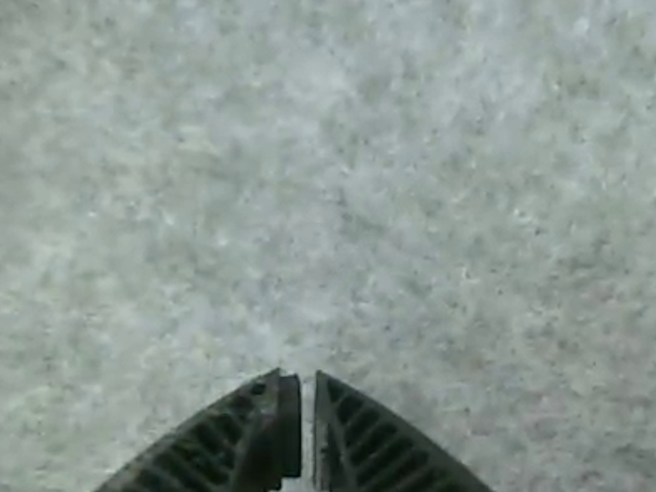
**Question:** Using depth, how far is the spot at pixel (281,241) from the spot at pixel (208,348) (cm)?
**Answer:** 2.3 centimeters.

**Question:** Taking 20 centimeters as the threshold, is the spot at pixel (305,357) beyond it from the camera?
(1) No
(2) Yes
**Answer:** 1

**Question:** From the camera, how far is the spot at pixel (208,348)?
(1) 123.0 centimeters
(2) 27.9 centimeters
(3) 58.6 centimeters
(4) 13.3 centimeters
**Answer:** 4

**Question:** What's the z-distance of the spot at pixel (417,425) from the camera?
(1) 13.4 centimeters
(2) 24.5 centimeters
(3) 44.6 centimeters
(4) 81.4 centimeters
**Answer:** 1

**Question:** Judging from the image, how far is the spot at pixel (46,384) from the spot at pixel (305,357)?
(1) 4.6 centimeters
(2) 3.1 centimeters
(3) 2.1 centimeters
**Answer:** 1

